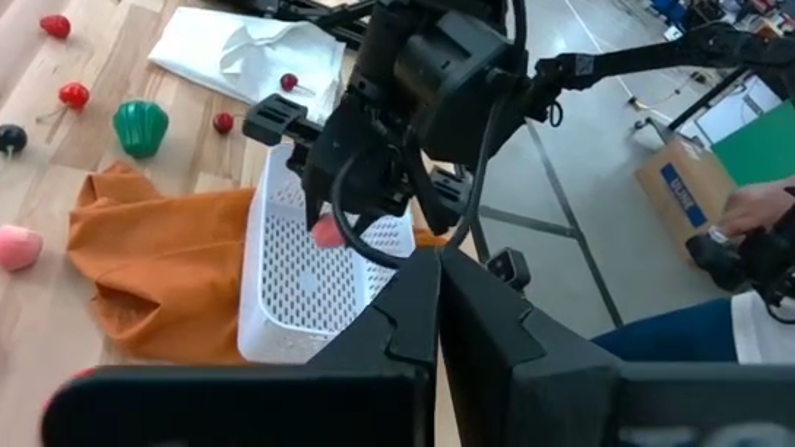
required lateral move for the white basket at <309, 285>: left
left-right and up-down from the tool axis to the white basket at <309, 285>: left by 10 centimetres / down by 20 centimetres
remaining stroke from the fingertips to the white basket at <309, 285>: 31 centimetres
